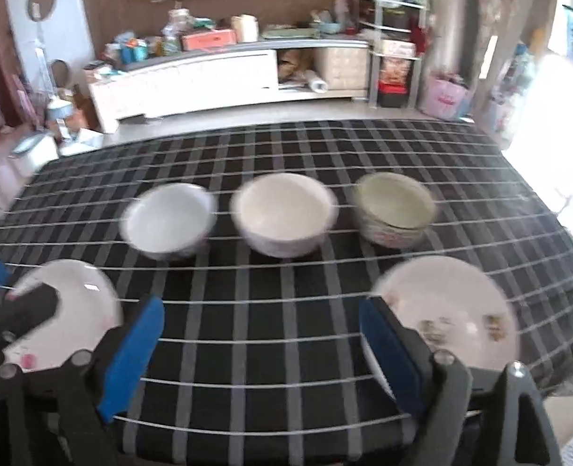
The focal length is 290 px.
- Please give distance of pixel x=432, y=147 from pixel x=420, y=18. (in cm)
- Taking depth into account, pixel x=432, y=147 and pixel x=420, y=18 are 144.3 cm apart.
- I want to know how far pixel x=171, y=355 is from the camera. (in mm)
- The camera is separated from pixel x=171, y=355 by 256 mm.
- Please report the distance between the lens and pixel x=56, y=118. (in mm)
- The distance from the camera to pixel x=56, y=118 is 1242 mm.
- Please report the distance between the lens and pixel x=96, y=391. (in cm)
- Pixel x=96, y=391 appears at a camera distance of 5.8 cm.
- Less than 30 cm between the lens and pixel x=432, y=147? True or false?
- false
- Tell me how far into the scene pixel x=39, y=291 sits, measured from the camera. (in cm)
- The range from the camera to pixel x=39, y=291 is 9.5 cm.
